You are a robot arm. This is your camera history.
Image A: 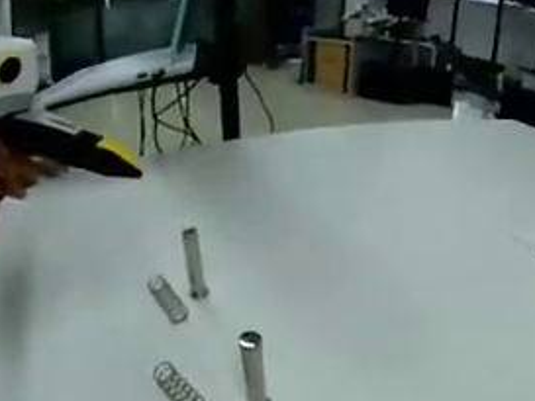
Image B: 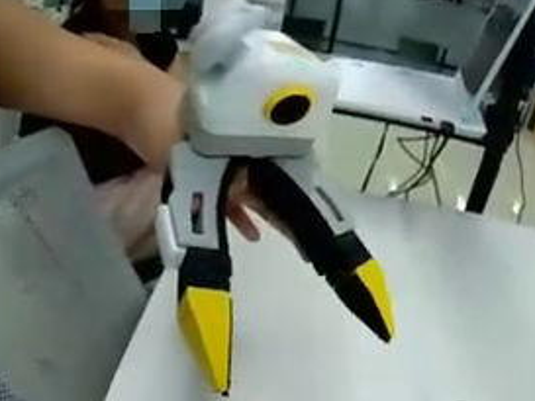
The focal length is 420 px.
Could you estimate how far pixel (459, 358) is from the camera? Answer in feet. 1.0 feet.
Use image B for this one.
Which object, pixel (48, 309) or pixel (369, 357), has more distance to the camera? Pixel (369, 357).
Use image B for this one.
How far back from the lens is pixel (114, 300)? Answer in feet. 1.0 feet.
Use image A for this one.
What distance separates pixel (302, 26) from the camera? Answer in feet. 18.4 feet.
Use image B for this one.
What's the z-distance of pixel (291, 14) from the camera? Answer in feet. 16.9 feet.
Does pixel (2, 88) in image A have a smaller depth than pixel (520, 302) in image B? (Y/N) Y.
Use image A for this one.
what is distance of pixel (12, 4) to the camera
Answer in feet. 14.6 feet.
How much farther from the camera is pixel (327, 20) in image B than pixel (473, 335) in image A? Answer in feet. 15.7 feet.
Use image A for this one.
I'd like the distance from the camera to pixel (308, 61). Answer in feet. 17.5 feet.
